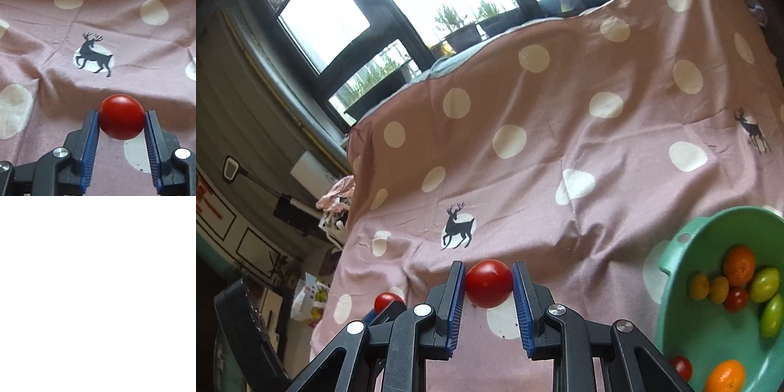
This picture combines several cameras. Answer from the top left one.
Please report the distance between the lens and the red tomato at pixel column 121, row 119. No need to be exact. 11 cm
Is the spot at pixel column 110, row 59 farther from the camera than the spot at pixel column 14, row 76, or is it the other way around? the spot at pixel column 110, row 59
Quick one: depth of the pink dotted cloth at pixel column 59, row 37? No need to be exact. 33 cm
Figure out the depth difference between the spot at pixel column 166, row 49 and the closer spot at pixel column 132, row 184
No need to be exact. 14 cm
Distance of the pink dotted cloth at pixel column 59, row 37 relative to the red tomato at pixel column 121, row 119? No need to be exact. 27 cm
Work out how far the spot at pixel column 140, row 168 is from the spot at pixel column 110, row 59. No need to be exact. 18 cm
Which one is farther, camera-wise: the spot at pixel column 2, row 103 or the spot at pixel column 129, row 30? the spot at pixel column 129, row 30
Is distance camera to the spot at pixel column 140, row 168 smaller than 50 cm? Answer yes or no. yes
